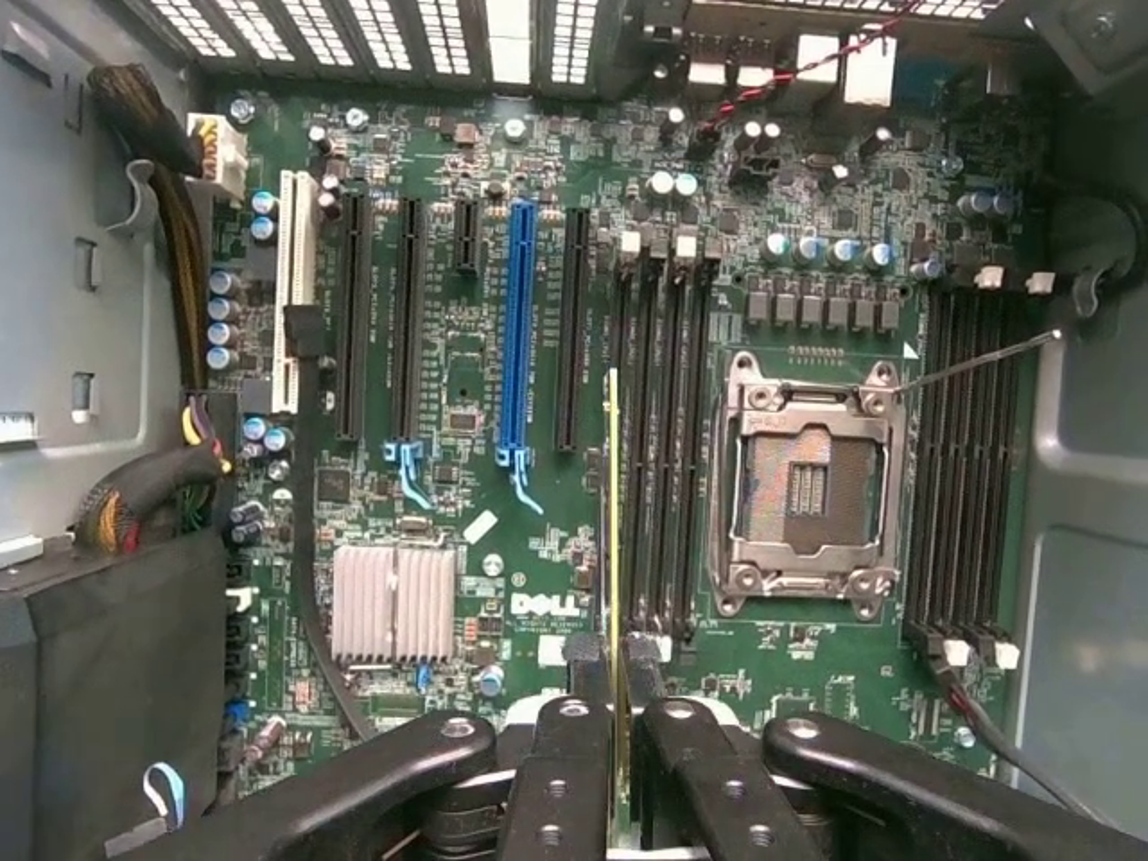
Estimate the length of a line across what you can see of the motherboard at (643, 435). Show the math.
Physical size ≈ 30.5 cm
Edges: (243, 439), (1027, 433)
Size in the image = √((1027 − 243)² + (439 − 433)²) = 784 px
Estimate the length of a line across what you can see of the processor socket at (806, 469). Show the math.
Physical size ≈ 8.4 cm
Edges: (800, 598), (811, 383)
Size in the image = √((811 − 800)² + (598 − 383)²) = 215 px
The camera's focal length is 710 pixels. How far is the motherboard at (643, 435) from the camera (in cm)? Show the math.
Distance = focal length × physical size / size in the image = 710 × 30.5 / 784 = 27.6 cm
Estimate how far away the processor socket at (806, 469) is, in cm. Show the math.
Distance = focal length × physical size / size in the image = 710 × 8.4 / 215 = 27.7 cm
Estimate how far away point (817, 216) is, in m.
0.27
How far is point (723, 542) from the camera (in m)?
0.28
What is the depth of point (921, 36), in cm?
24.3
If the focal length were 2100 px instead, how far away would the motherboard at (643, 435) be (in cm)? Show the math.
Distance = focal length × physical size / size in the image = 2100 × 30.5 / 784 = 81.7 cm
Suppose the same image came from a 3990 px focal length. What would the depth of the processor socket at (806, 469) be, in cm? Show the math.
Distance = focal length × physical size / size in the image = 3990 × 8.4 / 215 = 155.9 cm
